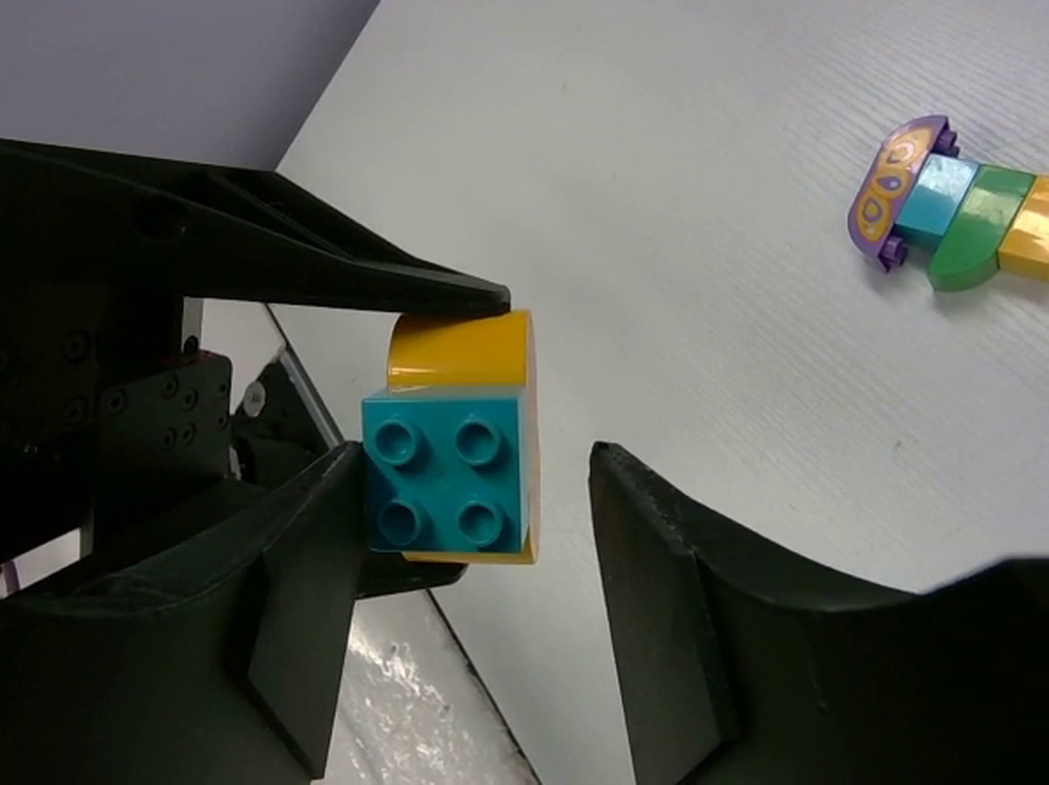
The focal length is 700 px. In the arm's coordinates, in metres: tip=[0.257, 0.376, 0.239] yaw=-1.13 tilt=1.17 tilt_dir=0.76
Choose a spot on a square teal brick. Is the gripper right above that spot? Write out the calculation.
Square teal brick: pixel (445, 448)
Going straight down, the gripper lands at: (477, 455)
Error right in the image ≈ 0.003 m
Error up in the image ≈ 0.001 m
Image right, in the arm's axes = (cos(yaw), sin(yaw)) = (cos(-1.13), sin(-1.13)) = (0.427, -0.904)
Image up, in the arm's axes = (-sin(yaw), cos(yaw)) = (0.904, 0.427)
Move = error right × image right + error up × image up = 0.003 × (0.427, -0.904) + 0.001 × (0.904, 0.427) = (0.002, -0.002) m
New position = tip + move = (0.257, 0.376) + (0.002, -0.002) = (0.259, 0.374) m
Distance to move = √(0.002² + (-0.002)²) = 0.003 m
Lined up (within 0.02 m)? 0.003 < 0.02, so yes
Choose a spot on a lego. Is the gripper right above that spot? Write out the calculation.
Lego: pixel (965, 263)
Going straight down, the gripper lands at: (477, 455)
Error right in the image ≈ 0.087 m
Error up in the image ≈ 0.083 m
Image right, in the arm's axes = (cos(yaw), sin(yaw)) = (cos(-1.13), sin(-1.13)) = (0.427, -0.904)
Image up, in the arm's axes = (-sin(yaw), cos(yaw)) = (0.904, 0.427)
Move = error right × image right + error up × image up = 0.087 × (0.427, -0.904) + 0.083 × (0.904, 0.427) = (0.112, -0.043) m
New position = tip + move = (0.257, 0.376) + (0.112, -0.043) = (0.369, 0.333) m
Distance to move = √(0.112² + (-0.043)²) = 0.120 m
Lined up (within 0.02 m)? 0.120 ≥ 0.02, so no
